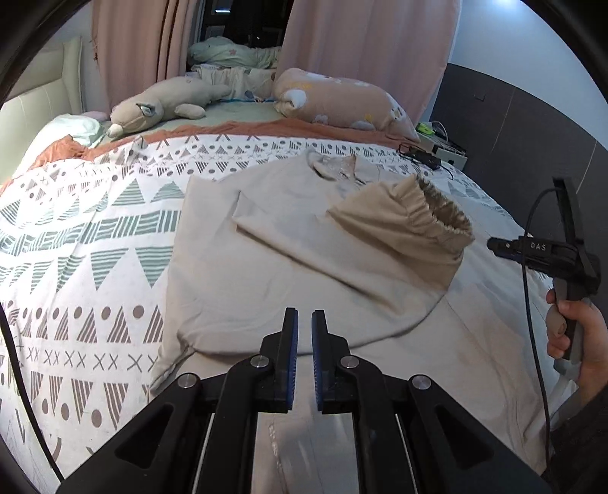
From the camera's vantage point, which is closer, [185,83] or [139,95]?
[139,95]

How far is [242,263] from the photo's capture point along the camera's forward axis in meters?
0.25

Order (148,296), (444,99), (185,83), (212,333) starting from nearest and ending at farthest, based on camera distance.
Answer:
(212,333)
(148,296)
(185,83)
(444,99)

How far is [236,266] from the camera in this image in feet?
0.80

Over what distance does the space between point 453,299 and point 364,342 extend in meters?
0.15

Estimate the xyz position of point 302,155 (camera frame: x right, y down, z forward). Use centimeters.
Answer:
(0.0, -21.6, 46.4)

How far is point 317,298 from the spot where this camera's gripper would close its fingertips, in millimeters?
102

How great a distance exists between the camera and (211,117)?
2.450 ft

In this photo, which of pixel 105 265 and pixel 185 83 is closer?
pixel 105 265

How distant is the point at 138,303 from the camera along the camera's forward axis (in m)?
0.20

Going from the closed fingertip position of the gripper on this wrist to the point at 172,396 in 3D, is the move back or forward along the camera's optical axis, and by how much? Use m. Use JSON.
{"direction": "back", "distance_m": 0.074}

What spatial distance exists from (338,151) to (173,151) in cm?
41.3

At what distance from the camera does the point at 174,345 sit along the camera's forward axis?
163 millimetres

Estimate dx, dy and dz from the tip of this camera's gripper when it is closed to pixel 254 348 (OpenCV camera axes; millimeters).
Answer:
(-39, 39, 47)

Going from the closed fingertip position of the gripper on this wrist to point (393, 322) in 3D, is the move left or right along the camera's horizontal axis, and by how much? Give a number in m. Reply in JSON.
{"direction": "right", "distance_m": 0.095}

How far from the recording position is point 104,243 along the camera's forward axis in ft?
0.80

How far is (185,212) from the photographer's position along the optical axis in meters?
0.29

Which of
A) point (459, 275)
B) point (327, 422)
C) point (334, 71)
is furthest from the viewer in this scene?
point (334, 71)

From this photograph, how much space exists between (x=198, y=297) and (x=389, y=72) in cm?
156.0

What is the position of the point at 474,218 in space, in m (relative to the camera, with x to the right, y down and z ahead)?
(0.409, -0.092, 0.443)

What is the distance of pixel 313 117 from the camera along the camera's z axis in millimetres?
739

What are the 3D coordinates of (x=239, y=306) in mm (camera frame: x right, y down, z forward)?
(-58, 44, 207)

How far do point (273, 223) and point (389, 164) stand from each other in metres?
0.44

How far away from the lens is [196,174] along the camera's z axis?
0.40 metres

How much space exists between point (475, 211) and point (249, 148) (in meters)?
0.59

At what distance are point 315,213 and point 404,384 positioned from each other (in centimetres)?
29.2

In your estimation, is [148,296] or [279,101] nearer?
[148,296]
